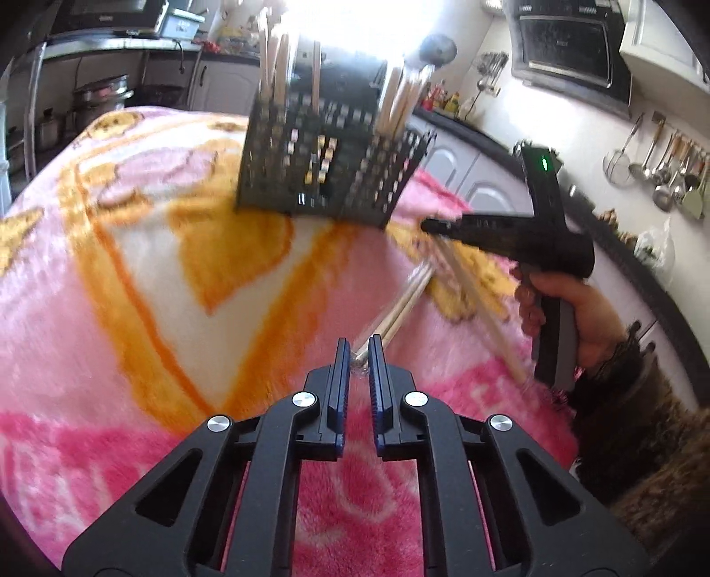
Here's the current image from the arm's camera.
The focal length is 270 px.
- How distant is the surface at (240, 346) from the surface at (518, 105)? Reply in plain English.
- A straight line from the surface at (518, 105) to the surface at (240, 346) would be 187.9 cm long.
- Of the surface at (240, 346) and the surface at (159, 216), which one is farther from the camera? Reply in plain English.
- Of the surface at (159, 216) and the surface at (240, 346), the one sitting further away is the surface at (159, 216).
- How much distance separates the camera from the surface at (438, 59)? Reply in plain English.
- The camera depth at the surface at (438, 59) is 152.0 cm.
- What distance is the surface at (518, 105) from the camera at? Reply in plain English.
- The estimated depth of the surface at (518, 105) from the camera is 119.1 cm.
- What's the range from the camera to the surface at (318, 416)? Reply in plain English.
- Seen from the camera, the surface at (318, 416) lies at a depth of 7.5 cm.
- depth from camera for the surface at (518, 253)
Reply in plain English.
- In this image, the depth of the surface at (518, 253) is roughly 20.6 cm.
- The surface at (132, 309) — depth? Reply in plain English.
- The surface at (132, 309) sits 12.6 cm from the camera.
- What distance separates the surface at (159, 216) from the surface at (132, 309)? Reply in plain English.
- Straight-line distance, the surface at (159, 216) to the surface at (132, 309): 10.4 cm.
